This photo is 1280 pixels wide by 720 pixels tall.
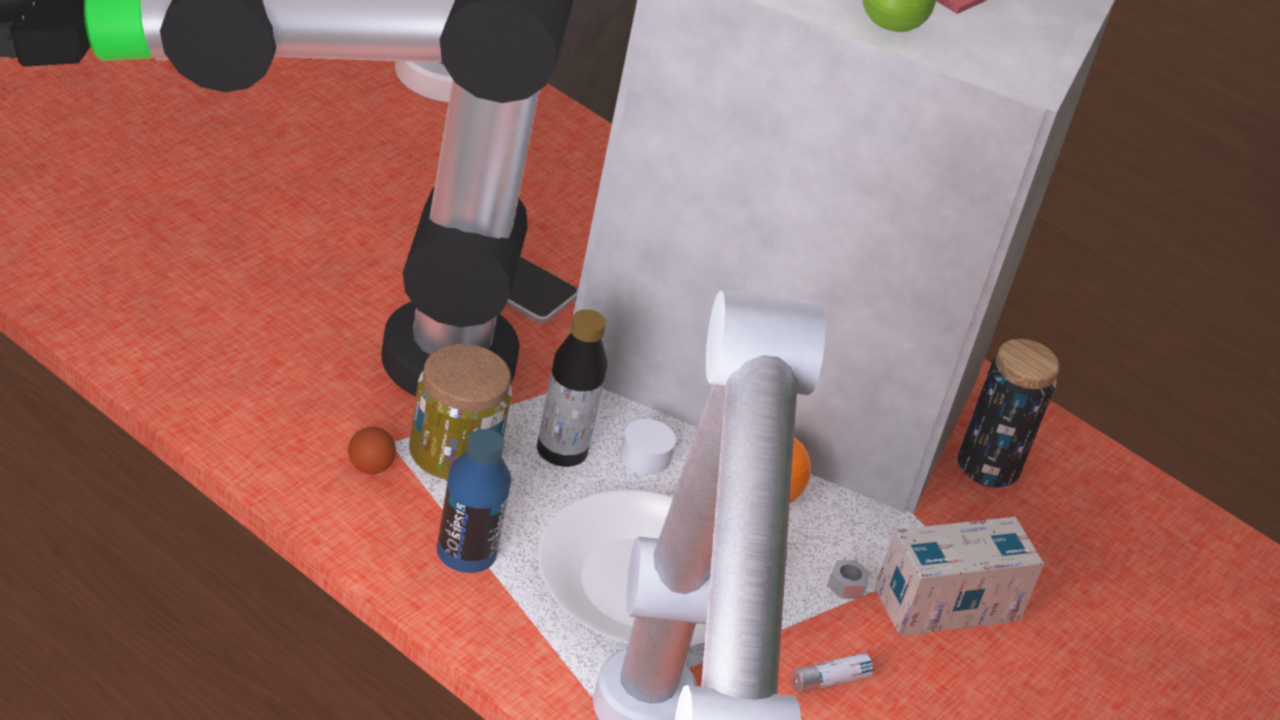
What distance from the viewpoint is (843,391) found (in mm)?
2014

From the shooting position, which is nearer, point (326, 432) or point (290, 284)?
point (326, 432)

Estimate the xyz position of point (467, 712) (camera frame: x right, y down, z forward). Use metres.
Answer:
(-0.235, 0.481, 2.999)

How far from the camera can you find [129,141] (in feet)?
7.520

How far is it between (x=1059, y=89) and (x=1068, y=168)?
2569 millimetres

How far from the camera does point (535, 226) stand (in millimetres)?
2305

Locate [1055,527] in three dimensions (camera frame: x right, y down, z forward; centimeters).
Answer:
(39.5, 15.9, 208.8)

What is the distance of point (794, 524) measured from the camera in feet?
6.647

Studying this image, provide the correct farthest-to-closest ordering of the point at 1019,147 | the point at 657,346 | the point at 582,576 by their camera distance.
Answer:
the point at 657,346, the point at 582,576, the point at 1019,147

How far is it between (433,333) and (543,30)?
36.2 cm

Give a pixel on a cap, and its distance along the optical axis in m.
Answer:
(647, 446), 2.033 m

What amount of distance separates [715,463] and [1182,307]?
8.703ft

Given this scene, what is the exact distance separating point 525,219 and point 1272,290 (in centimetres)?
244.2

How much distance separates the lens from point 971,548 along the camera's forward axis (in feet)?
6.338

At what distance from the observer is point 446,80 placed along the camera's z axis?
7.964 ft

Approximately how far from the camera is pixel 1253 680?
197.8 centimetres

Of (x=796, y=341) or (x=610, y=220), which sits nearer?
(x=796, y=341)

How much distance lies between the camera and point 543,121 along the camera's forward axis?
245.6 cm
